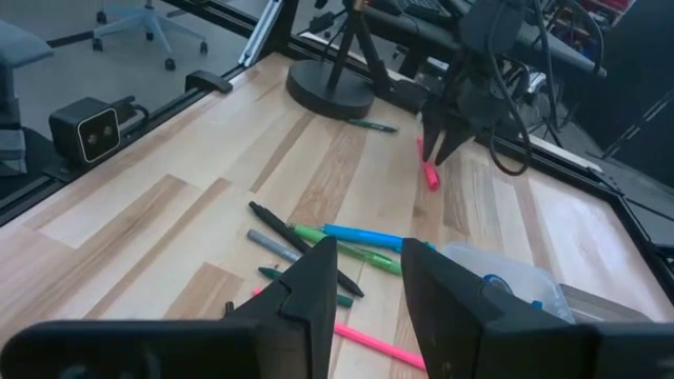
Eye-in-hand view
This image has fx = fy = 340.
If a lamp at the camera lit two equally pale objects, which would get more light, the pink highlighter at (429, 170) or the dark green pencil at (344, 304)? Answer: The dark green pencil.
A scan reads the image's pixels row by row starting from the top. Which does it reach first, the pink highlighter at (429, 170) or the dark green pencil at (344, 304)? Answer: The pink highlighter.
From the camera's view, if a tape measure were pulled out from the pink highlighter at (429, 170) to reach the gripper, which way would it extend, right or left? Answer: Left.
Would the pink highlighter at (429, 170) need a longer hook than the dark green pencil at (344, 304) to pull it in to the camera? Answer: Yes.
